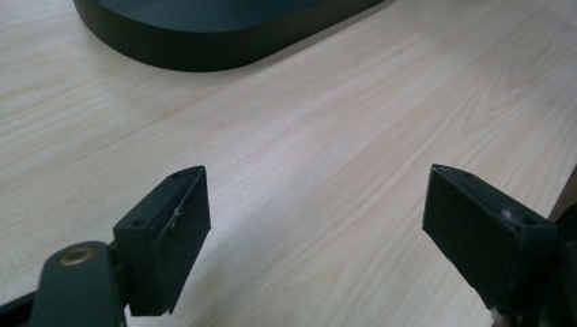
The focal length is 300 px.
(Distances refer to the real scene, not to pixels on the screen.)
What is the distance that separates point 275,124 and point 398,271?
0.104 meters

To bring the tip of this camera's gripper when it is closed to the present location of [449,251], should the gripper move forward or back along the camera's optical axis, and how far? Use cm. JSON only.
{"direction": "back", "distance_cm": 2.9}

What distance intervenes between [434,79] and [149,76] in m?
0.204

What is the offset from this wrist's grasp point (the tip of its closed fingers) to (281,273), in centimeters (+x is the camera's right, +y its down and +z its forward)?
(-1.3, 4.3, 2.3)

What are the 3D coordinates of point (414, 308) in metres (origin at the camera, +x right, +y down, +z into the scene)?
(0.060, 0.070, 0.141)

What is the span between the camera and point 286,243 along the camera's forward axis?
14.4cm

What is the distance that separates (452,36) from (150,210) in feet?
0.966

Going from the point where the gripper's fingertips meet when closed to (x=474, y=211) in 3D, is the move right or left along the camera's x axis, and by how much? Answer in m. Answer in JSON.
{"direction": "right", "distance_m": 0.037}

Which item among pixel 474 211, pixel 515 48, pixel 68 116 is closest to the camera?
pixel 474 211

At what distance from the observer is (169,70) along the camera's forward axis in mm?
179

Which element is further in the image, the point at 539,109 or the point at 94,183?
the point at 539,109

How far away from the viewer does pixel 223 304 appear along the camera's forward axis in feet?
0.414

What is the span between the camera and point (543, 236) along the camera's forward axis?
61 mm

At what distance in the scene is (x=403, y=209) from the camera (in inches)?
6.56

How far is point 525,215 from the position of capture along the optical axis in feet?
0.213

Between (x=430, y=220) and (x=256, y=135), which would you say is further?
(x=256, y=135)

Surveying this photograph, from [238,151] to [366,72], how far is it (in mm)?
116

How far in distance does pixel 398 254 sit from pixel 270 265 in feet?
0.220

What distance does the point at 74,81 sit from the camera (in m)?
0.162

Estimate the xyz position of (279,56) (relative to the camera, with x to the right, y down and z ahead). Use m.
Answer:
(-0.006, -0.074, 0.204)

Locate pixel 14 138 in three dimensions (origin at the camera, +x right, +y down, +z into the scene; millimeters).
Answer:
(-132, -12, 141)

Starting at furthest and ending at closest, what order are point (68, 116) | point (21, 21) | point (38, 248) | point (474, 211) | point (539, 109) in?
point (539, 109), point (21, 21), point (68, 116), point (38, 248), point (474, 211)

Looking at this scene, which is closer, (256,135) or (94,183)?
(94,183)

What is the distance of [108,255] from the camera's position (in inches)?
2.47

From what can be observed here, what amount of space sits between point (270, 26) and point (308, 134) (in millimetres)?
70

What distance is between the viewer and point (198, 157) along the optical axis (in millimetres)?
156

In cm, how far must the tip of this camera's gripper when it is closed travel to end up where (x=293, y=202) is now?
4.4
